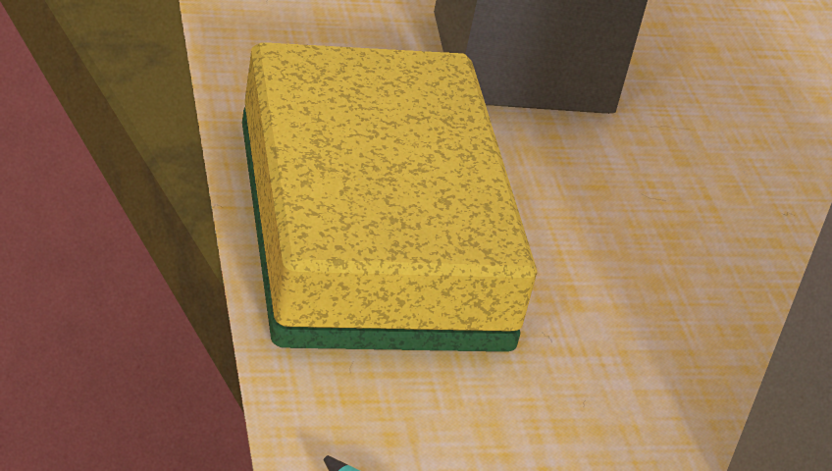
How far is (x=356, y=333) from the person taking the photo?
1.411 ft

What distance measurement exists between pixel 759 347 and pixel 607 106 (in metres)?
0.10

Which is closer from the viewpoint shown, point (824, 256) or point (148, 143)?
point (824, 256)

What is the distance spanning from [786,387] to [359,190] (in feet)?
0.38

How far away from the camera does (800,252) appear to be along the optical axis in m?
0.49

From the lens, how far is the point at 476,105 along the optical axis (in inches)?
18.74

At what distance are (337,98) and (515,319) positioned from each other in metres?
0.08

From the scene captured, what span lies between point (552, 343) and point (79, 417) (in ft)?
4.02

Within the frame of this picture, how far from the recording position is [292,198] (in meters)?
0.43

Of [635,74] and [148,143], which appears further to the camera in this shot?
[635,74]

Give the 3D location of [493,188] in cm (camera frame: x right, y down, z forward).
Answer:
(1.9, -1.2, 44.8)

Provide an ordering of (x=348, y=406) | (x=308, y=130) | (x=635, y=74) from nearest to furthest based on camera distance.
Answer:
(x=348, y=406) < (x=308, y=130) < (x=635, y=74)

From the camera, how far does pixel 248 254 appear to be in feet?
1.49

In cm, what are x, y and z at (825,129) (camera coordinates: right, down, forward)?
(12.4, -3.2, 54.6)

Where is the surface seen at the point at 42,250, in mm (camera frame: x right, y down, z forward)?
(-371, 15, 1788)

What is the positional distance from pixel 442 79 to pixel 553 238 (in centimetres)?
5.2

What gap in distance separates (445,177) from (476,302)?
3.7 cm

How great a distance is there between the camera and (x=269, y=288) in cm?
43.8

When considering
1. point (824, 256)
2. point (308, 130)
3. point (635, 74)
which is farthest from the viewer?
point (635, 74)

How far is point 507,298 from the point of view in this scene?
0.43m

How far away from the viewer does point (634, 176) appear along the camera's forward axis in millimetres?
510

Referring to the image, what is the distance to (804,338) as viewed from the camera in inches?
15.06
